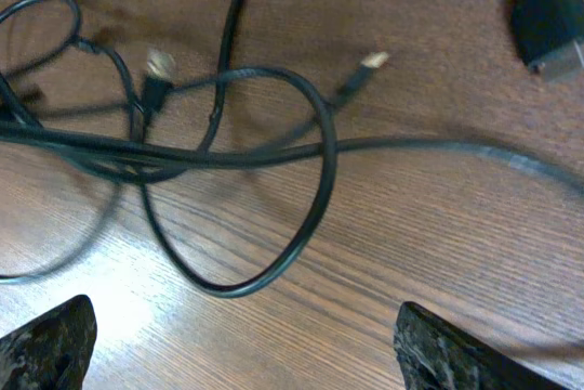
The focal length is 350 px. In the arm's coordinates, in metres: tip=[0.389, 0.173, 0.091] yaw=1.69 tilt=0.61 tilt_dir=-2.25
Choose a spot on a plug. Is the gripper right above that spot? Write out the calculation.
Plug: pixel (552, 26)
Where the gripper would land: (332, 258)
Gap right in the image ≈ 0.087 m
Gap up in the image ≈ 0.099 m
Image right, in the arm's axes = (cos(yaw), sin(yaw)) = (cos(1.69), sin(1.69)) = (-0.119, 0.993)
Image up, in the arm's axes = (-sin(yaw), cos(yaw)) = (-0.993, -0.119)
Move = gap right × image right + gap up × image up = 0.087 × (-0.119, 0.993) + 0.099 × (-0.993, -0.119) = (-0.109, 0.075) m
Goal = tip + move = (0.389, 0.173) + (-0.109, 0.075) = (0.280, 0.248) m
Length of the move = √((-0.109)² + 0.075²) = 0.132 m
Lined up (within 0.02 m)? 0.132 ≥ 0.02, so no
